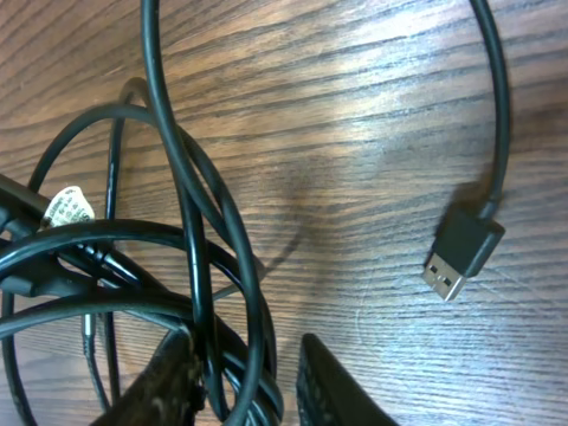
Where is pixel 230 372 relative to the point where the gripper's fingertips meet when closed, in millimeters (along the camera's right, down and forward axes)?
(-7, 8, 8)

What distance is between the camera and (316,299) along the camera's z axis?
16.2cm

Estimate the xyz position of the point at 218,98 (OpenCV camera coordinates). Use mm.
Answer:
(-26, -45, 149)

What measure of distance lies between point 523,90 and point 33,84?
214 millimetres

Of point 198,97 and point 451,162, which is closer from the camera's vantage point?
point 451,162

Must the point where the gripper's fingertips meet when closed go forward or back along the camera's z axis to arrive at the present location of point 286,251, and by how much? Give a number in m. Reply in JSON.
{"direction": "forward", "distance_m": 0.066}

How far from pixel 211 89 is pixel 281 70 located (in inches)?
1.20

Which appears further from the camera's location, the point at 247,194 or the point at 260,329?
the point at 247,194

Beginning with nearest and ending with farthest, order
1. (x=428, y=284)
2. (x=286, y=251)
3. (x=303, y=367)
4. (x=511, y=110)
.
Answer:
(x=303, y=367) < (x=511, y=110) < (x=428, y=284) < (x=286, y=251)

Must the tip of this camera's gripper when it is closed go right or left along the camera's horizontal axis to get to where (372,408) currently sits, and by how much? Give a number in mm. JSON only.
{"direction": "right", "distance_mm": 21}

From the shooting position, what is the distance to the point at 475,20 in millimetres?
109

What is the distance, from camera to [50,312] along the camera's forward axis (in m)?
0.079

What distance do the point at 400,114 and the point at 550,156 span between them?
43 millimetres

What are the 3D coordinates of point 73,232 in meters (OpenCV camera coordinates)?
(-0.049, 0.005, 0.085)

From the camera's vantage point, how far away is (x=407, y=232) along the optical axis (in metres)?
0.137

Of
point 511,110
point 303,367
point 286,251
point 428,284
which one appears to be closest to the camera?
point 303,367

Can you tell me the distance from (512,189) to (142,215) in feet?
0.510

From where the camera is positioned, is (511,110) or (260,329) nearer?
(260,329)

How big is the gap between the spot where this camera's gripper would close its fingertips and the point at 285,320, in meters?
0.080

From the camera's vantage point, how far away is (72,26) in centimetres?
16.6

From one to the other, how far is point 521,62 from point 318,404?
0.337 feet

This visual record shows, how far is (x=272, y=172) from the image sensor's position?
0.150 meters

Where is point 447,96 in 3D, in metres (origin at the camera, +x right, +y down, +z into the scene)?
(0.049, -0.035, 0.118)

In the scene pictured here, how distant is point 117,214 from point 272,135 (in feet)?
0.333

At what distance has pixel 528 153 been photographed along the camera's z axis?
11.5cm

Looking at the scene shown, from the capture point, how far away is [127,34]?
0.156m

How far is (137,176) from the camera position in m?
0.180
